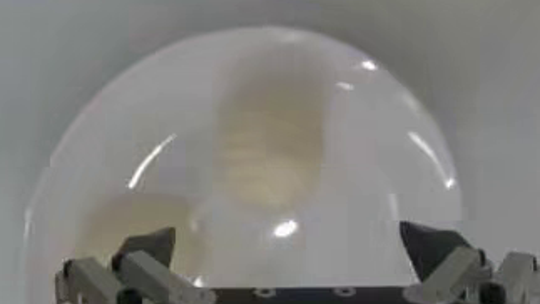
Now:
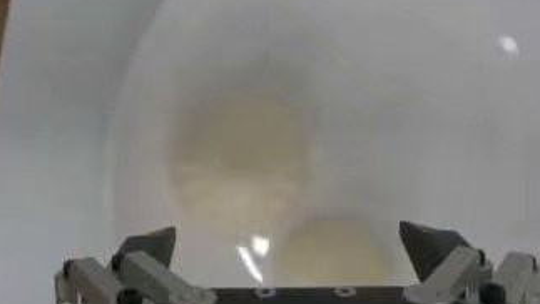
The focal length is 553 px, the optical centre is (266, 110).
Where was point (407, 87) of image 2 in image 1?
[288, 168]
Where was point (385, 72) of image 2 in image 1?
[268, 156]
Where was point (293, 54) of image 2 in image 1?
[186, 147]
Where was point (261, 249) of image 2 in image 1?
out of view
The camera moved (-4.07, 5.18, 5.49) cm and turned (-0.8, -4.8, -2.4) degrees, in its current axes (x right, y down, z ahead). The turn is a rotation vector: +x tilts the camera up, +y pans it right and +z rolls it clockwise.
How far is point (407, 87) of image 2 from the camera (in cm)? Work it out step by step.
In image 1: (288, 168)
Lens distortion: small
Corrected for the turn = (288, 168) rotated by (0.8, 4.8, 2.4) degrees = (332, 162)
Shift in x = 332 - 407 = -75 px
Pixels from centre = 332 - 266 = 66 px
Depth = (focal length × move right - pixels from centre × move ahead) / shift = (553 × (-4.07) - 66 × 5.49) / (-75) = (-2250.71 - 362.34) / (-75) = -2613.05 / (-75) = 34.8 cm
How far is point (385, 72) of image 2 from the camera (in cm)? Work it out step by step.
In image 1: (268, 156)
Lens distortion: small
Corrected for the turn = (268, 156) rotated by (0.8, 4.8, 2.4) degrees = (313, 149)
Shift in y = 149 - 72 = 77 px
Pixels from centre = 149 - 110 = 39 px
Depth = (focal length × move down - pixels from centre × move ahead) / shift = (553 × 5.18 - 39 × 5.49) / 77 = (2864.54 - 214.11) / 77 = 2650.43 / 77 = 34.4 cm
